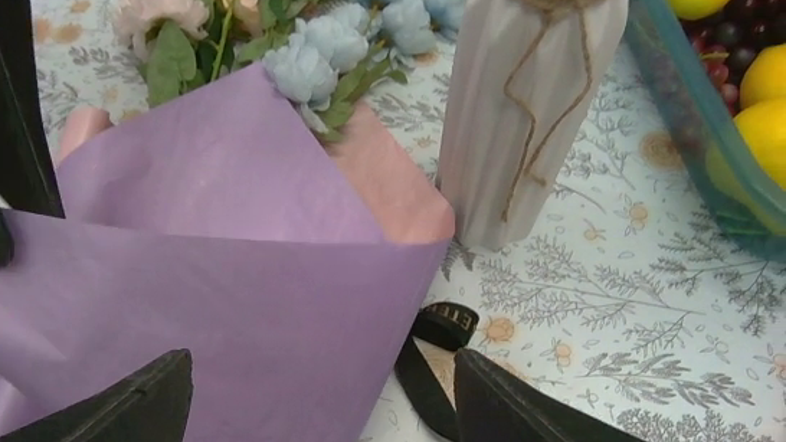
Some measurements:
**In gripper-forward terms, how far away is the vase at (547, 2) from the tips? [inches] Just the number.**
6.5

**How much more forward travel do the fingers need to be level with the black ribbon at (445, 326)? [inches] Just the number.**
5.6

